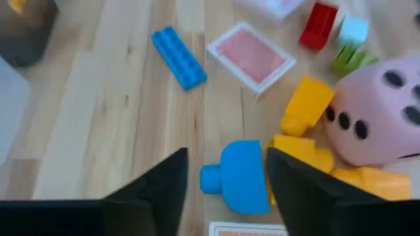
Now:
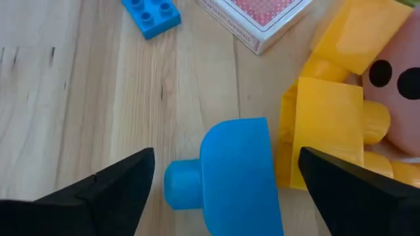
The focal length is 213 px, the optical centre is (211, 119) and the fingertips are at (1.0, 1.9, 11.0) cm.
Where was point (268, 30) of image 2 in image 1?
[262, 87]
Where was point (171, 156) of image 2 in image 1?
[201, 163]
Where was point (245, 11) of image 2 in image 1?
[247, 74]
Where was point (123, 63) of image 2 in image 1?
[170, 106]
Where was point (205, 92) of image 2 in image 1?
[222, 124]
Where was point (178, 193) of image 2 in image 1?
[208, 184]
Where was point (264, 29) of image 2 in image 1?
[259, 86]
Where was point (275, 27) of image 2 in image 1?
[266, 85]
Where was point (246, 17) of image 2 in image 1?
[248, 78]
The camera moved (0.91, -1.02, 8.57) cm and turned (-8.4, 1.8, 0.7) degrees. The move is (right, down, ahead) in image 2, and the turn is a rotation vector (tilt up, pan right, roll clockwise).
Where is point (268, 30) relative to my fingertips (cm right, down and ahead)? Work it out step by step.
In image 1: (262, 87)
Lens distortion: small
Without the rotation = (262, 87) rotated by (8.4, -1.8, -0.7) degrees = (256, 54)
Parallax in y = 54 − 30 = 24 px
Pixels from centre = 54 − 119 = -65 px
Depth = (focal length × move down − pixels from centre × move ahead) ÷ parallax = (213 × (-1.02) − (-65) × 8.57) ÷ 24 = (-217.26 − (-557.05)) ÷ 24 = 339.79 ÷ 24 = 14.2 cm
Right of the camera = (x − centre x) × depth ÷ focal length = (268 − 211) × 14.2 ÷ 213 = 3.8 cm
Down from the camera = (y − centre y) × depth ÷ focal length = (30 − 119) × 14.2 ÷ 213 = -5.9 cm
From the fingertips = (right, down, depth) − fingertips = (3.8, -5.9, 14.2) − (1.0, 1.9, 11.0) = (2.8, -7.8, 3.2) cm
Between the fingers? no
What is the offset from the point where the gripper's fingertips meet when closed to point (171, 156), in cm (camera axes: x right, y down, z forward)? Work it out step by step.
In image 1: (201, 163)
Lens distortion: small
Without the rotation = (201, 163) rotated by (8.4, -1.8, -0.7) degrees = (195, 131)
Parallax in y = 131 − 156 = -25 px
Pixels from centre = 131 − 119 = 12 px
Depth = (focal length × move down − pixels from centre × move ahead) ÷ parallax = (213 × (-1.02) − 12 × 8.57) ÷ (-25) = (-217.26 − 102.84) ÷ (-25) = -320.1 ÷ (-25) = 12.8 cm
Right of the camera = (x − centre x) × depth ÷ focal length = (171 − 211) × 12.8 ÷ 213 = -2.4 cm
Down from the camera = (y − centre y) × depth ÷ focal length = (156 − 119) × 12.8 ÷ 213 = 2.2 cm
From the fingertips = (right, down, depth) − fingertips = (-2.4, 2.2, 12.8) − (1.0, 1.9, 11.0) = (-3.4, 0.3, 1.8) cm
Between the fingers? no
